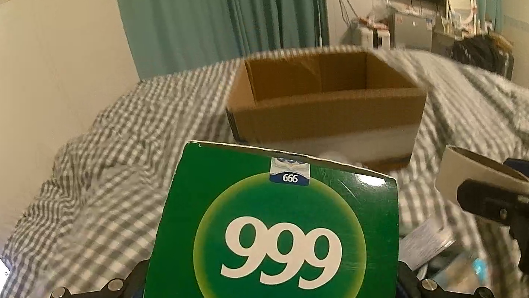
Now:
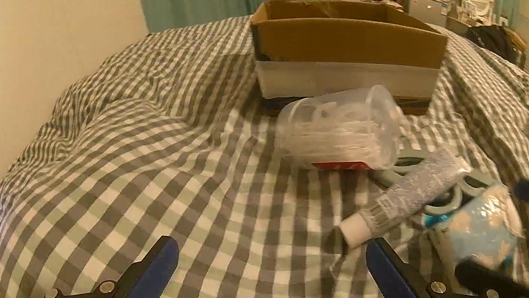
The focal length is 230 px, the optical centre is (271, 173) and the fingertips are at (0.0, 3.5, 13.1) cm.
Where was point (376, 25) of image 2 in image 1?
[351, 98]
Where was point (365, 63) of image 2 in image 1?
[344, 134]
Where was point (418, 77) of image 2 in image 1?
[398, 136]
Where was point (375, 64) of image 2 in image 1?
[353, 133]
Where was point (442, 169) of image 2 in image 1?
[422, 244]
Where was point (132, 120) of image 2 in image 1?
[128, 195]
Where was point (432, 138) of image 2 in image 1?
[409, 203]
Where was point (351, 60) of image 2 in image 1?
[329, 134]
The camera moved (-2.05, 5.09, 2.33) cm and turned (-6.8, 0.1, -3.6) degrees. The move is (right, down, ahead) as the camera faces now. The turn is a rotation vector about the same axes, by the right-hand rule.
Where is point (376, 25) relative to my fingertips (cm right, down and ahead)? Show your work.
Match in image 1: (351, 98)
Lens distortion: too large to triangulate
Estimated depth ≈ 16.7 cm
Right of the camera ≈ 9.9 cm
Down from the camera ≈ -14.1 cm
Offset = (right, down, depth) - fingertips = (9.9, -14.1, 16.7) - (0.0, 3.5, 13.1) = (9.9, -17.6, 3.6) cm
Would closing now pinch that exact spot? no
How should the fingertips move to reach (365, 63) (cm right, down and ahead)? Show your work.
Match in image 1: (344, 134)
Lens distortion: too large to triangulate
Estimated depth ≈ 19.8 cm
Right of the camera ≈ 9.5 cm
Down from the camera ≈ -11.1 cm
Offset = (right, down, depth) - fingertips = (9.5, -11.1, 19.8) - (0.0, 3.5, 13.1) = (9.5, -14.6, 6.7) cm
Would closing now pinch that exact spot? no
